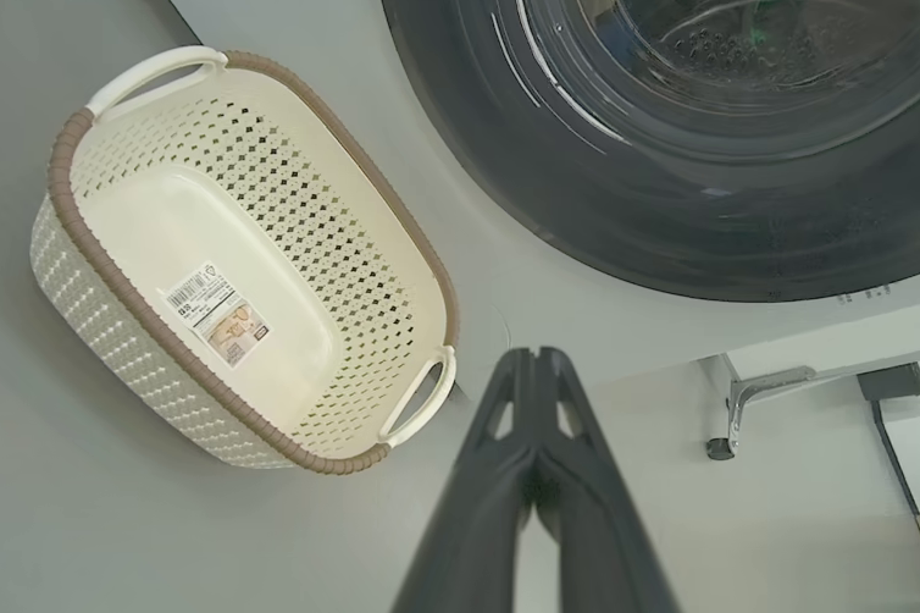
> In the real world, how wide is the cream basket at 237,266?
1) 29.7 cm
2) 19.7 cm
1
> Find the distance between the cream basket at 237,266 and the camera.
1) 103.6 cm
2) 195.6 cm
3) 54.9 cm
3
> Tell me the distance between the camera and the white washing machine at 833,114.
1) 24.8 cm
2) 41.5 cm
2
